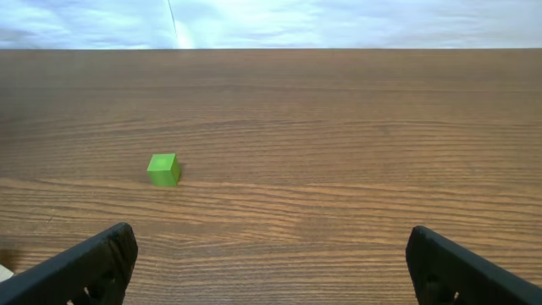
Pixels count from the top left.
**i need the depth for the small green plastic cube located at (164, 169)**
Approx. 30.9 centimetres.

**Let's figure out how wide the small green plastic cube located at (164, 169) is.**
Approx. 3.5 centimetres.

